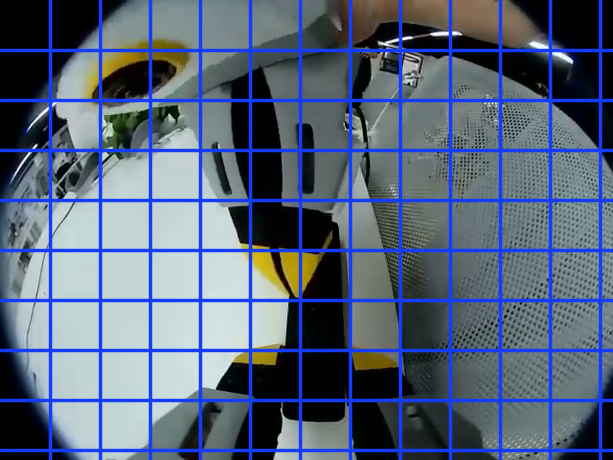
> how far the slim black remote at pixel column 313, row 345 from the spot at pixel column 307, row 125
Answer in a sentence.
The distance from the slim black remote at pixel column 313, row 345 to the spot at pixel column 307, row 125 is 4.4 inches.
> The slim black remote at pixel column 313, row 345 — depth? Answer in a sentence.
The distance from the camera to the slim black remote at pixel column 313, row 345 is 4.4 inches.
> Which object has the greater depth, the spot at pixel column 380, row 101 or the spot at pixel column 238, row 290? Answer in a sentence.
Comparing the spot at pixel column 238, row 290 and the spot at pixel column 380, row 101, the more distant object is the spot at pixel column 380, row 101.
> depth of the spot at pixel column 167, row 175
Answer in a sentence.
The z-distance from the camera to the spot at pixel column 167, row 175 is 10.0 inches.
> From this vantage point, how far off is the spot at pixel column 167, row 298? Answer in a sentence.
Relative to the camera, the spot at pixel column 167, row 298 sits at a depth of 5.4 inches.
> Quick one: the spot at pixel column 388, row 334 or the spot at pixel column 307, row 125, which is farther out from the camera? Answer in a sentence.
When the spot at pixel column 307, row 125 and the spot at pixel column 388, row 334 are compared by camera distance, the farther is the spot at pixel column 388, row 334.
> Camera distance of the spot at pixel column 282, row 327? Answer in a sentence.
In this image, the depth of the spot at pixel column 282, row 327 is roughly 5.3 inches.
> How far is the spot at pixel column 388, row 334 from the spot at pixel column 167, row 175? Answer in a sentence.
The spot at pixel column 388, row 334 and the spot at pixel column 167, row 175 are 14.9 inches apart.
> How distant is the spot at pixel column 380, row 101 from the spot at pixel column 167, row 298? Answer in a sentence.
The actual distance between the spot at pixel column 167, row 298 and the spot at pixel column 380, row 101 is close to 40.9 inches.
